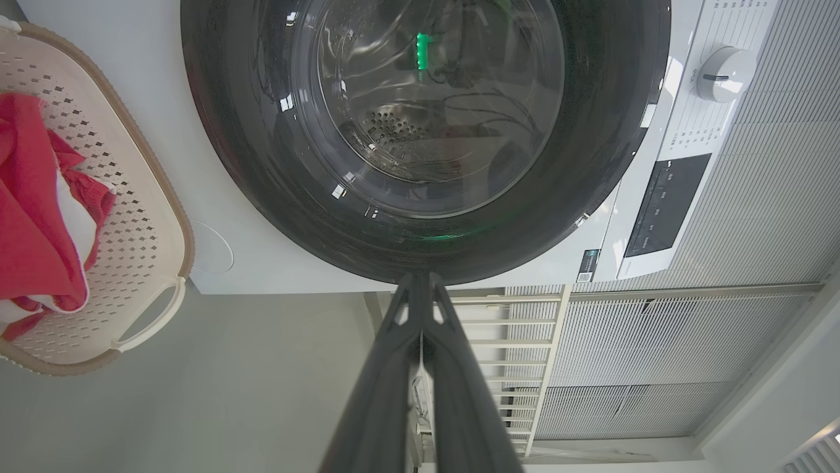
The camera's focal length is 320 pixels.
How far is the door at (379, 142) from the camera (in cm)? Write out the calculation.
Actual size ≈ 43.7 cm
Edge pixels: (210, 142), (640, 142)
Size in pixels = 640 − 210 = 430 px
Distance from the camera = focal length × actual size ÷ size in pixels = 320 × 43.7 ÷ 430 = 32.5 cm
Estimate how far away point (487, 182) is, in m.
0.386
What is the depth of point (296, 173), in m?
0.360
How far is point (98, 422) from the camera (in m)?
0.367
